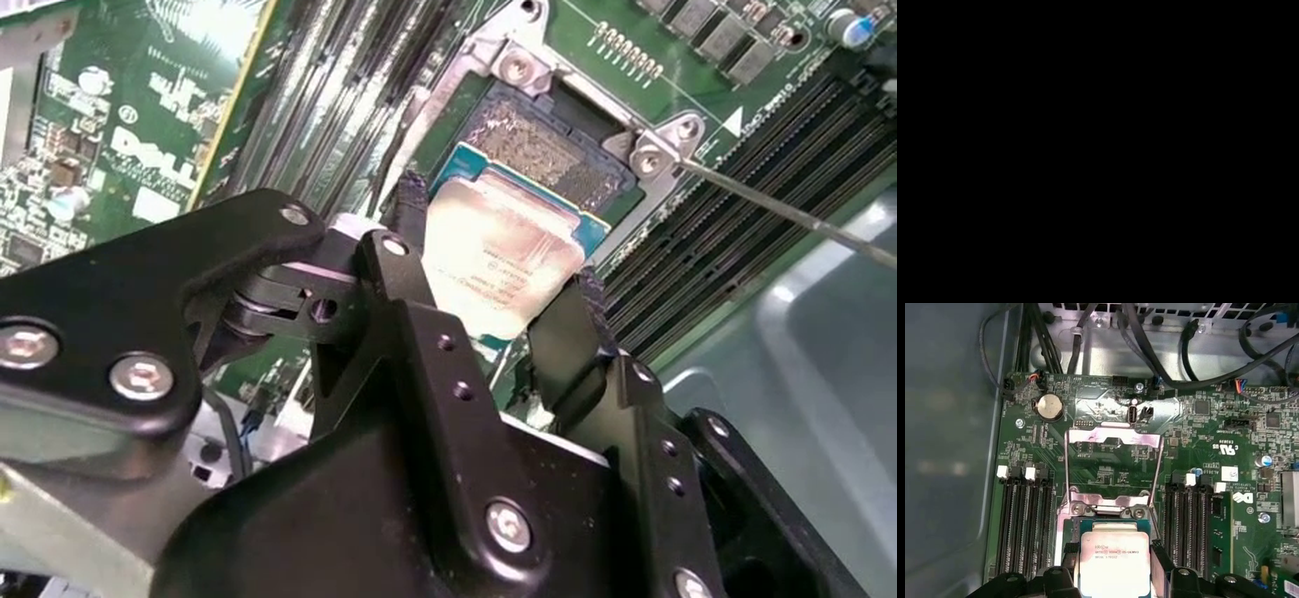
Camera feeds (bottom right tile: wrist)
<question>The cpu cover seen at (1114, 433) or the surface at (1201, 538), farther from camera?</question>
<answer>surface at (1201, 538)</answer>
<question>does the camera sit more than 50 centimeters from the surface at (1034, 518)</question>
<answer>No</answer>
<question>I want to know how far the cpu cover seen at (1114, 433) is from the surface at (954, 520). Answer in centimetres. A rough figure will do. Digits only.</question>
<answer>11</answer>
<question>Can you tell me which is farther away, the surface at (954, 520) or the surface at (1139, 360)?</question>
<answer>surface at (1139, 360)</answer>
<question>Please tell me the depth of the surface at (1028, 539) as seen from the camera. Answer in centimetres. A rough figure will do. Digits only.</question>
<answer>18</answer>
<question>Along the viewing direction, how far away is the surface at (992, 544)? Answer in centimetres. A rough figure will do. Digits only.</question>
<answer>18</answer>
<question>How far is the surface at (1171, 437) from where the picture was taken? Answer in centimetres. A rough figure will do. Digits only.</question>
<answer>19</answer>
